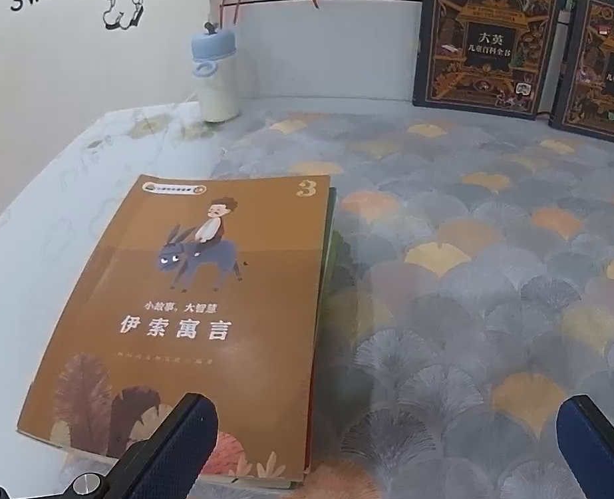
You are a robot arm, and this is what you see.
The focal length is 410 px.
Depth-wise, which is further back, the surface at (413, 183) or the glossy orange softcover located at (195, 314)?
The surface at (413, 183) is more distant.
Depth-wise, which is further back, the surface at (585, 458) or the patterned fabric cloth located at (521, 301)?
The patterned fabric cloth located at (521, 301) is more distant.
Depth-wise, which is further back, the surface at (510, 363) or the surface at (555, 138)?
The surface at (555, 138) is more distant.
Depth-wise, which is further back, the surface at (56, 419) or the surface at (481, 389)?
The surface at (481, 389) is more distant.
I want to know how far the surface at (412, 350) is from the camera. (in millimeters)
I'd say 267 mm.
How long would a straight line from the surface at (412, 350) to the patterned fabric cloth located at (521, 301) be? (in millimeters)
I get 102 mm.
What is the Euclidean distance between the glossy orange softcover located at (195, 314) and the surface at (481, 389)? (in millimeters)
Approximately 186 mm.
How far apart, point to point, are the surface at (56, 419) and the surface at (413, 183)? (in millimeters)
approx 383 mm
